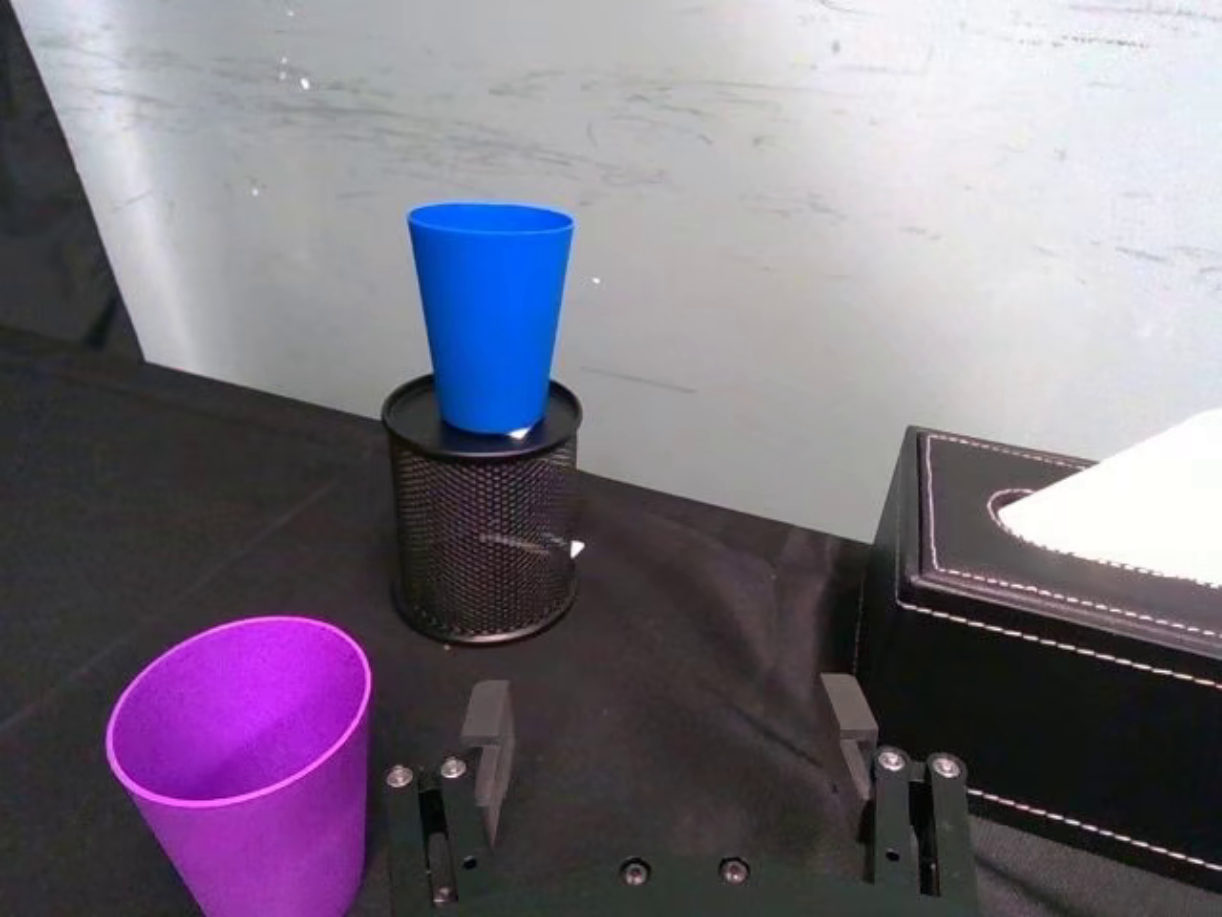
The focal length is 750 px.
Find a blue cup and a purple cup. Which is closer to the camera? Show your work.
Blue cup: at (493, 318), depth ≈ 27.5 cm
Purple cup: at (245, 772), depth ≈ 23.8 cm
Compare the depths: 23.8 < 27.5
Closer to the camera: purple cup
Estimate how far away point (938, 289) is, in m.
0.591
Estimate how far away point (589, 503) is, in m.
0.438
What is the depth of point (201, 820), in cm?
17.0
